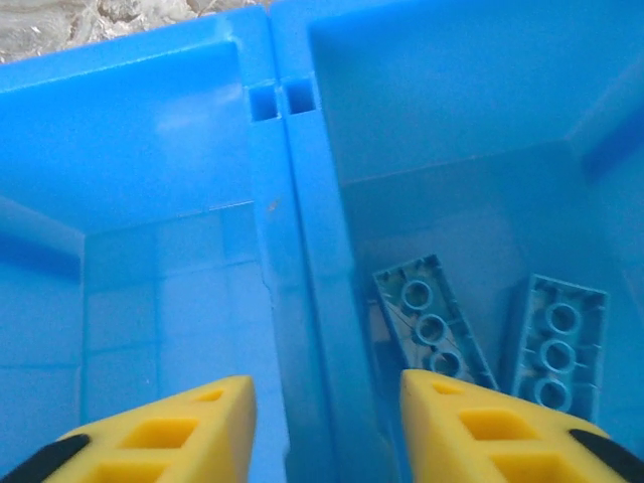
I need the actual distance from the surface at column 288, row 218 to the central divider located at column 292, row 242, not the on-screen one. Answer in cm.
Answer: 0.6 centimeters
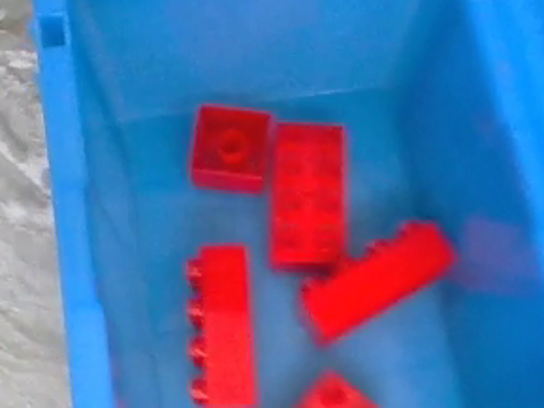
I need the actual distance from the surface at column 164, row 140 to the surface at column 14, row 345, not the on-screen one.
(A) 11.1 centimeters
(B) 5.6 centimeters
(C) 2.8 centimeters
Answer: A
